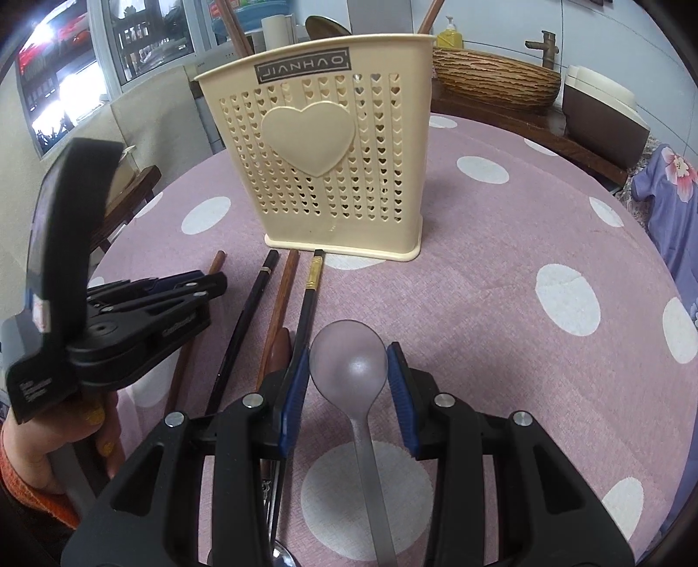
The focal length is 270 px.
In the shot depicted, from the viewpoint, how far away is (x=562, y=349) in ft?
0.437

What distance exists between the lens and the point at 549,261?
0.590 ft

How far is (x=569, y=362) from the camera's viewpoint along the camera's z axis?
0.416 feet

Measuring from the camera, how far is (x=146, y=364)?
0.265ft

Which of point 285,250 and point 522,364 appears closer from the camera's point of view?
point 522,364

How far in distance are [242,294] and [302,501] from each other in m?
0.151

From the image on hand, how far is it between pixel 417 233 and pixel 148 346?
178mm

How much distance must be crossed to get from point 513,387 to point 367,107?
0.174 m

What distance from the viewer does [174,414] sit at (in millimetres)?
65

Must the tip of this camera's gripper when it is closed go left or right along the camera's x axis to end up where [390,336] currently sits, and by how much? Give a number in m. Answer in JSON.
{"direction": "right", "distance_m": 0.025}

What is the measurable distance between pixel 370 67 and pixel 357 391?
14.8 centimetres

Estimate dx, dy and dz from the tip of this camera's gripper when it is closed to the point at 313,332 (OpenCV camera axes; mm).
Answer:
(-23, -5, 39)

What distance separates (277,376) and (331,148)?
12.1 cm

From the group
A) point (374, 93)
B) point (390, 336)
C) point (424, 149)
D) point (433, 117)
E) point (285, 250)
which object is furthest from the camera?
point (433, 117)

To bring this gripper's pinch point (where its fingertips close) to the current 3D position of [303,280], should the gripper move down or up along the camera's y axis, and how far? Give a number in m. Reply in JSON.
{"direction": "up", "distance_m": 0.038}

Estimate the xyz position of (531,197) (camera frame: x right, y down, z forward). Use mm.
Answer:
(204, -94, 237)

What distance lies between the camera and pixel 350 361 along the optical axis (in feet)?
0.373

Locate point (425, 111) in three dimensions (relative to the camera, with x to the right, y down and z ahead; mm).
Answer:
(39, -86, 111)

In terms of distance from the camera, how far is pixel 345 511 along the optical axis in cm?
9.8

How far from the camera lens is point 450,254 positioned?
19.8 centimetres

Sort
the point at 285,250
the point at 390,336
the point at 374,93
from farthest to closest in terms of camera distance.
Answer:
the point at 285,250, the point at 390,336, the point at 374,93

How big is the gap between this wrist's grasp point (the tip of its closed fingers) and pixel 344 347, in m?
0.014

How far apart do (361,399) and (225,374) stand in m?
0.096

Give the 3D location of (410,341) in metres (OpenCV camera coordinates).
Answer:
(0.038, 0.036, 0.157)

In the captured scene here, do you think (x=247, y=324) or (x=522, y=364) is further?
(x=247, y=324)

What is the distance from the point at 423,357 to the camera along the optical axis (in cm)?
14.8

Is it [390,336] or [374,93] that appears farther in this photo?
[390,336]
